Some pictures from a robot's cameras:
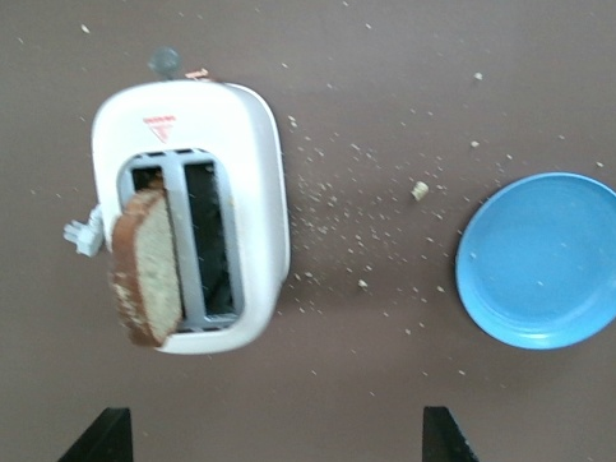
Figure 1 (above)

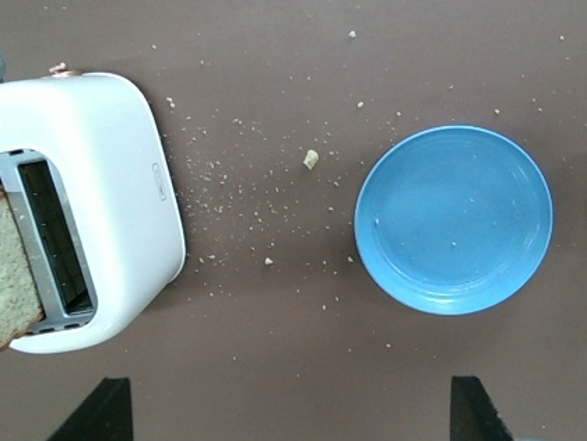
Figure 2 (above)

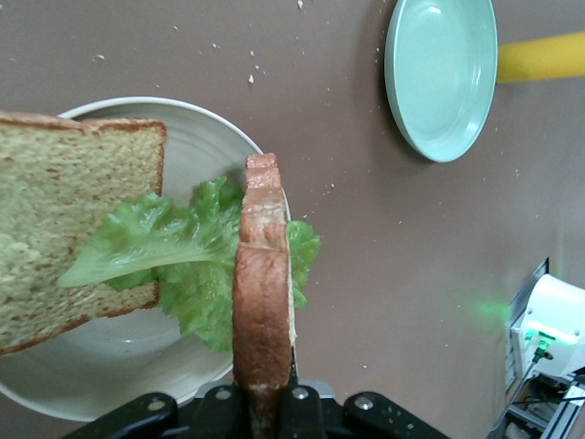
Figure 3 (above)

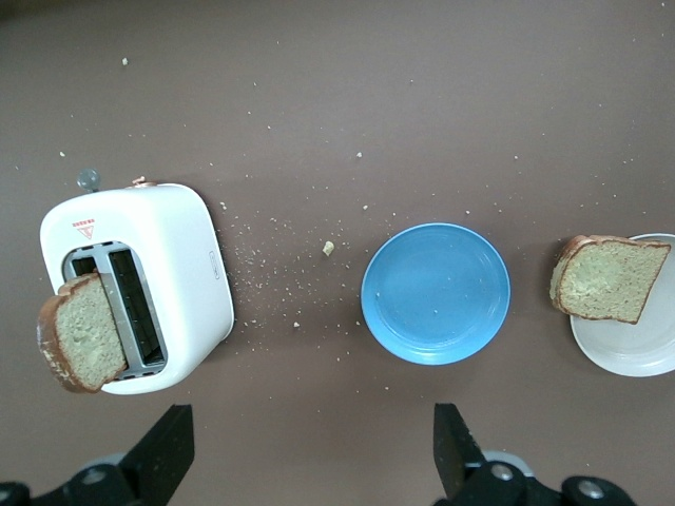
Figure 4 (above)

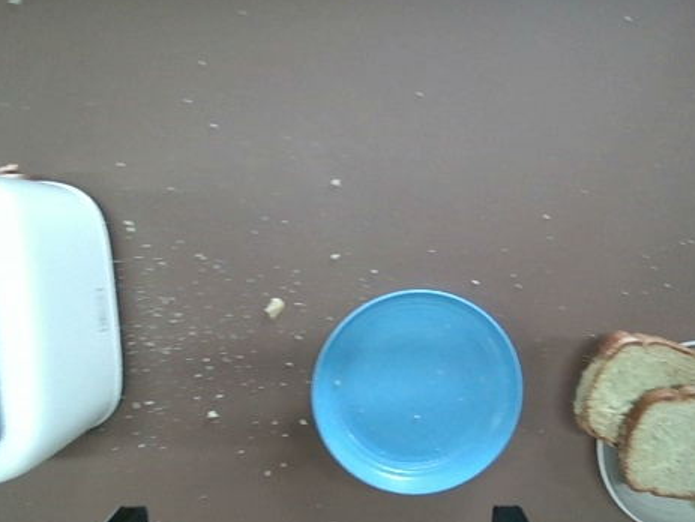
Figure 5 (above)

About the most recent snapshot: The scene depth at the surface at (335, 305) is 554 mm.
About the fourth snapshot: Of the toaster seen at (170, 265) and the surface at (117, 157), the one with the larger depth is the surface at (117, 157).
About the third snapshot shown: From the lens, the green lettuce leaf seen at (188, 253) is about 208 mm away.
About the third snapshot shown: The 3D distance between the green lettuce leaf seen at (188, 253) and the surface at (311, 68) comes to 186 mm.
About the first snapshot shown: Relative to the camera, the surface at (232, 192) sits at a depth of 379 mm.
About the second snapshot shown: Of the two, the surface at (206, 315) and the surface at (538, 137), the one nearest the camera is the surface at (538, 137).
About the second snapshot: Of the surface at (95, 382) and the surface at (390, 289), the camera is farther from the surface at (95, 382).
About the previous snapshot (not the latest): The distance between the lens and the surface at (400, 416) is 607 mm.
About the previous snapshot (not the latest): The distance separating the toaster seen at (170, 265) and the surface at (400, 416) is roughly 396 mm.
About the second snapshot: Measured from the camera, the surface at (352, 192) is 561 mm away.
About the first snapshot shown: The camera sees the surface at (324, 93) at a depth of 514 mm.
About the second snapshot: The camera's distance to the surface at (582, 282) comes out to 559 mm.
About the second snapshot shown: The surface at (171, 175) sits 578 mm from the camera.
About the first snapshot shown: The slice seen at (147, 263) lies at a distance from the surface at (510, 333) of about 407 mm.
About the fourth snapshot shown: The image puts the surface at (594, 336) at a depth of 556 mm.
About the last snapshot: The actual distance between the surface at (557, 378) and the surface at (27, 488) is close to 531 mm.
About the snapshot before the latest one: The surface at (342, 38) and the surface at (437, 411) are 489 mm apart.
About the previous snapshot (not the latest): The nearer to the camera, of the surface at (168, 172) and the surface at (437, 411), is the surface at (437, 411).
